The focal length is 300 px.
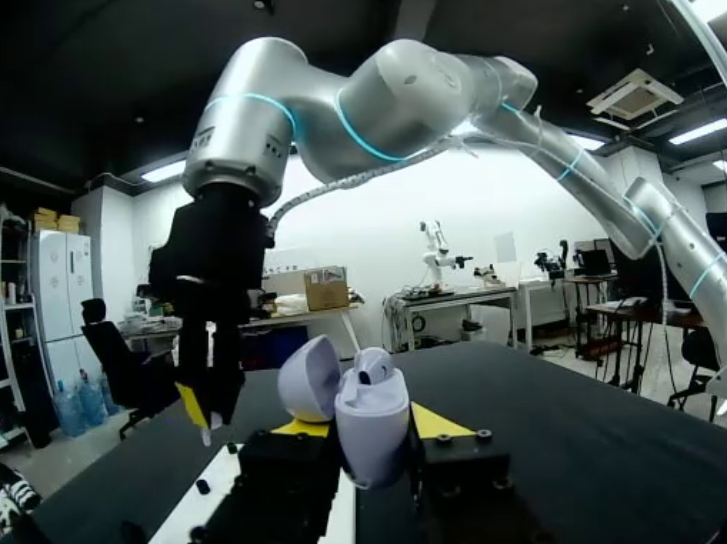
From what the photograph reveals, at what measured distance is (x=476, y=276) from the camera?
246.9 cm

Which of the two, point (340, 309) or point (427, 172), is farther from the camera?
point (427, 172)

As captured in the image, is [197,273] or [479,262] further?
[479,262]

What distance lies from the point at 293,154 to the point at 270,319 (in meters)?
1.896

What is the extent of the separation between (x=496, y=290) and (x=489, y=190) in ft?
5.083

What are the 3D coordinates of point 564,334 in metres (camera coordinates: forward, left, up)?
(3.031, -2.455, -0.734)

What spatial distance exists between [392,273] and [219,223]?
2945mm

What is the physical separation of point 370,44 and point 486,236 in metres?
2.424

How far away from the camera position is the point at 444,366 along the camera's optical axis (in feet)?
1.791

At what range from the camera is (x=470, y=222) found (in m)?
3.195

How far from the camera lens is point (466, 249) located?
10.382ft

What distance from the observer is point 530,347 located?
263.7 centimetres

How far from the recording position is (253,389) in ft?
1.730

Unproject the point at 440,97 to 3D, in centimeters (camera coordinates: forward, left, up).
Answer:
(20.0, -5.7, 13.6)

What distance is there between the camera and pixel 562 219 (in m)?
3.230

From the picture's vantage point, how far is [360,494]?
20.3cm

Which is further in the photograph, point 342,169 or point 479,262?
point 479,262
